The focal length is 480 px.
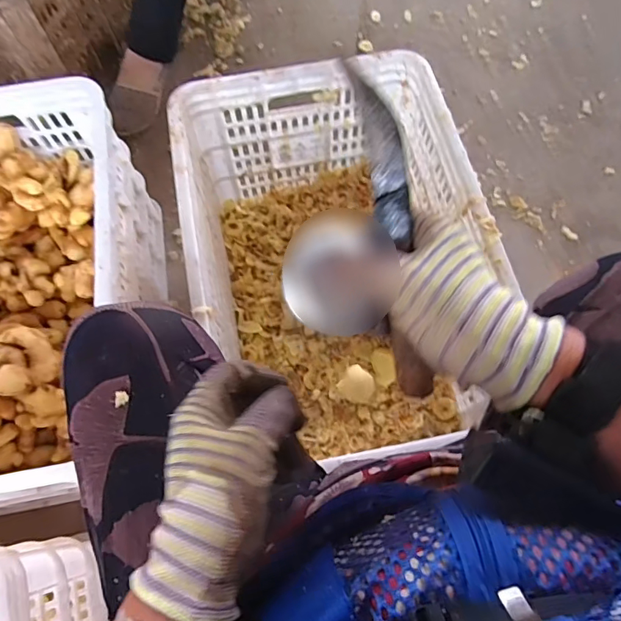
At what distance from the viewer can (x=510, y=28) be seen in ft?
3.37

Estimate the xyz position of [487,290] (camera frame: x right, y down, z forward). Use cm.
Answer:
(9.4, -1.1, 25.3)

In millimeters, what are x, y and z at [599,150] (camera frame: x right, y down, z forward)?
(559, -309, 924)

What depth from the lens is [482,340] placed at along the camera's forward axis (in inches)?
9.68

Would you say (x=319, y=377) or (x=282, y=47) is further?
(x=282, y=47)

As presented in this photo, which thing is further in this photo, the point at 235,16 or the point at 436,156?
the point at 235,16

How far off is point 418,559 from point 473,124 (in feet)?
2.97

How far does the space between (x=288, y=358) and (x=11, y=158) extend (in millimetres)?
502

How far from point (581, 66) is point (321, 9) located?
0.57 metres

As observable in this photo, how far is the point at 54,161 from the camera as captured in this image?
726 mm

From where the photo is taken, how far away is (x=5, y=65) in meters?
0.89

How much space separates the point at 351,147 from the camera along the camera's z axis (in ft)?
2.62

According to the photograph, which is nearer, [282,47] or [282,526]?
[282,526]

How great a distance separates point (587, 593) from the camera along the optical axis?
0.22 metres

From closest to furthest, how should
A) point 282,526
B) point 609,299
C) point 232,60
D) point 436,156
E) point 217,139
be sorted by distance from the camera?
point 282,526
point 609,299
point 436,156
point 217,139
point 232,60

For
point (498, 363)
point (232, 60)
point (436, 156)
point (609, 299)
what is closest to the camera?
point (498, 363)

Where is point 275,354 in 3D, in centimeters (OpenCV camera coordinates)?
(-5.6, 7.0, 76.5)

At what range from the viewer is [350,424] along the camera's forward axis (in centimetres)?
72.1

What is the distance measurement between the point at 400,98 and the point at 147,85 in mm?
527

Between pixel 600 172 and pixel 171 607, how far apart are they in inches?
39.53

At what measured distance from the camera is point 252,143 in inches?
29.43

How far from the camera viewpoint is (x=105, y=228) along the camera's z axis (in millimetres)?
571

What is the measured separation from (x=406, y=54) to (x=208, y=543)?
25.25 inches
